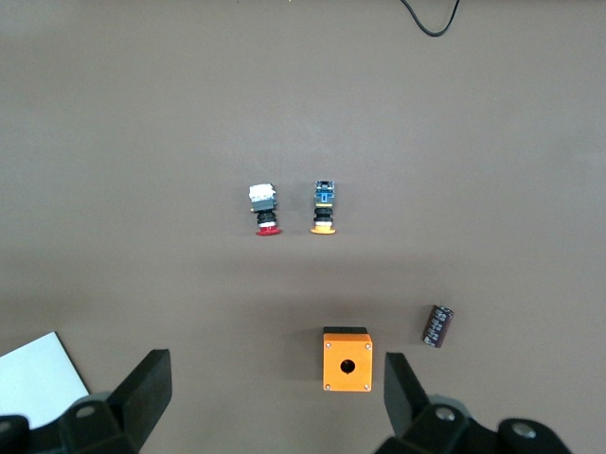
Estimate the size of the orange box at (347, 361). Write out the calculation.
Physical size ~ 9.4 cm
Edge pixels: (347, 327), (347, 391)
Size in the image = 391 - 327 = 64 px
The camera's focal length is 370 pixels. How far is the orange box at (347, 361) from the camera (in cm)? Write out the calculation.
Distance = focal length * physical size / size in the image = 370 * 9.4 / 64 = 54.3 cm
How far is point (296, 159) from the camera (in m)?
0.580
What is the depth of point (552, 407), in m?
0.606
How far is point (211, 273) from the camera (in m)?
0.602
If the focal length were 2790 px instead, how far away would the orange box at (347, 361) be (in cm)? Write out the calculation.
Distance = focal length * physical size / size in the image = 2790 * 9.4 / 64 = 409.8 cm
